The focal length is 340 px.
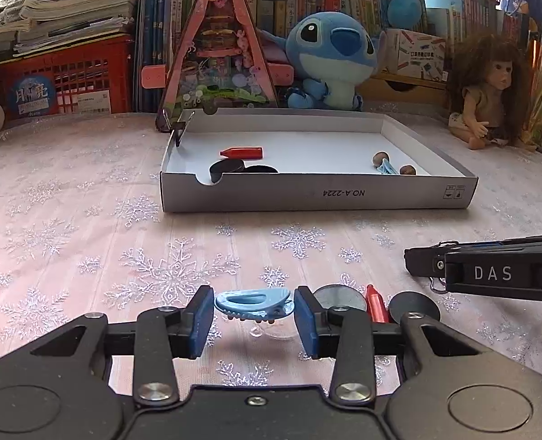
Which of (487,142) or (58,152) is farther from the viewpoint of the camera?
(487,142)

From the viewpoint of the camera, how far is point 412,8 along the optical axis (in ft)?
1.694

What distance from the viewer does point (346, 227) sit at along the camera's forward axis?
26.2cm

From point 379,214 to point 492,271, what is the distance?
162 millimetres

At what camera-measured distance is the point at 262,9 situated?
53.2cm

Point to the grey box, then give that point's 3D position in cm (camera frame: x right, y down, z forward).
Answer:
(317, 194), at (3.7, -2.0, 27.1)

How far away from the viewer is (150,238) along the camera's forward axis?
23.3cm

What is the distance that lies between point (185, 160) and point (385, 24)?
0.524 meters

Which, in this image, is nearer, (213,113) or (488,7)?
(213,113)

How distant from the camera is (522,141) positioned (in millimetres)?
535

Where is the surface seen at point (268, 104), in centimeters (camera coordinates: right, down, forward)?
(-0.3, -16.9, 47.2)

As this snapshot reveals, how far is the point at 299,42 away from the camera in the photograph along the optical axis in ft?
1.468

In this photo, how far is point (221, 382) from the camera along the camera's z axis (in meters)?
0.144

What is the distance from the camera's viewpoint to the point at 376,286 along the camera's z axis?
0.686 ft

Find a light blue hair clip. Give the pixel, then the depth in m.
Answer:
(254, 307), 0.152 m

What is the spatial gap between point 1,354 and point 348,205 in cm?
27.4

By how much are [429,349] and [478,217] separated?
0.284 m

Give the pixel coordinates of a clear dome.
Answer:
[258, 331]

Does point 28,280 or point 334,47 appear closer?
point 28,280

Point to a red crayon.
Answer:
[376, 307]

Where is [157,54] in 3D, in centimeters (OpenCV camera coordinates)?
(-18.5, -27.3, 48.7)
